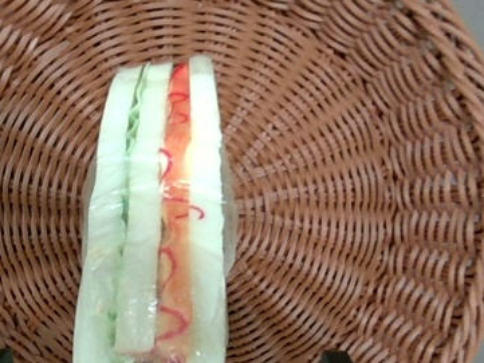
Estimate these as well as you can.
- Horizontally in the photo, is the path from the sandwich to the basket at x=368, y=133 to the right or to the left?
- right
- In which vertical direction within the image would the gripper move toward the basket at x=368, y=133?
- up
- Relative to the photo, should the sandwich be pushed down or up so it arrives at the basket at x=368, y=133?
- up
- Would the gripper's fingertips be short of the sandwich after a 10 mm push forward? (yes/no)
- yes
